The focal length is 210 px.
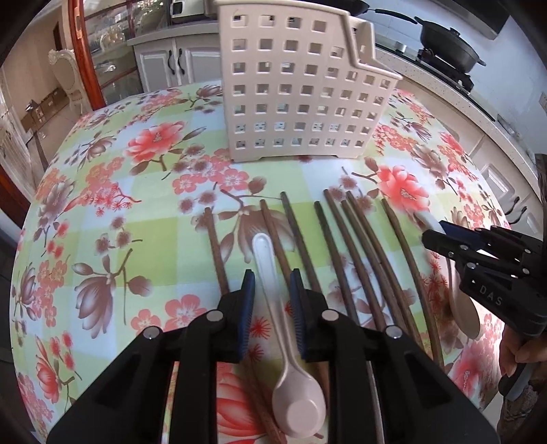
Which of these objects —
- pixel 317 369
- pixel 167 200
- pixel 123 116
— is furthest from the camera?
pixel 123 116

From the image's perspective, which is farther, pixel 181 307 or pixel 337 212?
pixel 337 212

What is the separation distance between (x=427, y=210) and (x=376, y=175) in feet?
0.238

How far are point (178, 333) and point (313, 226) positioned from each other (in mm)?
126

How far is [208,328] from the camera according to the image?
6.8cm

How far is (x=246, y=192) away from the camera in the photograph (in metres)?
0.178

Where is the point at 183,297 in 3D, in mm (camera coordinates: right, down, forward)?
(-61, 50, 130)

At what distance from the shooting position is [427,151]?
9.94 inches

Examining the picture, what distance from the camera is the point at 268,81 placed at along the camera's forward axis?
4.94 inches

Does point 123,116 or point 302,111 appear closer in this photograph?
point 302,111

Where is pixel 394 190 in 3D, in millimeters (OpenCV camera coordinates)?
(129, -37, 197)

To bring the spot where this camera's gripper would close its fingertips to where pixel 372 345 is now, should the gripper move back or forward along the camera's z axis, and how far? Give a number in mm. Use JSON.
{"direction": "back", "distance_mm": 69}

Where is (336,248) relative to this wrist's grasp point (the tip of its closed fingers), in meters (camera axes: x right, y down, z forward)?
(0.048, -0.017, 0.024)

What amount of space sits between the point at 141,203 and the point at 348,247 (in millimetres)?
182

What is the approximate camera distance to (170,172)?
18.5 cm

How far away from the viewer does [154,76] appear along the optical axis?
749mm

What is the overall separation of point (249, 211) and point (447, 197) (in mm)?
252

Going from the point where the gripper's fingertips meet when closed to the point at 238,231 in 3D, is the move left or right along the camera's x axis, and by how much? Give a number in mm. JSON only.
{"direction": "left", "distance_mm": 26}

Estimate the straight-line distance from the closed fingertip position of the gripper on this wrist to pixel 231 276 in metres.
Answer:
0.030

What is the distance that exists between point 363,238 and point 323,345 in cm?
11.6

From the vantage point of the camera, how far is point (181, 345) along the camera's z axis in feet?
0.208

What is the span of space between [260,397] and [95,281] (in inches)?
6.09

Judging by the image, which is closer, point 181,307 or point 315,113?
point 181,307

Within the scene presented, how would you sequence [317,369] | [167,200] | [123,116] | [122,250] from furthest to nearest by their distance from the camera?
1. [123,116]
2. [167,200]
3. [122,250]
4. [317,369]

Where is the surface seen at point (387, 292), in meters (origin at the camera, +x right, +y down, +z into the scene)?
(0.088, 0.052, 0.139)

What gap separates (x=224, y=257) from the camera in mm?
147

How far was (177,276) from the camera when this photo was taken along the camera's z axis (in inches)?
5.39
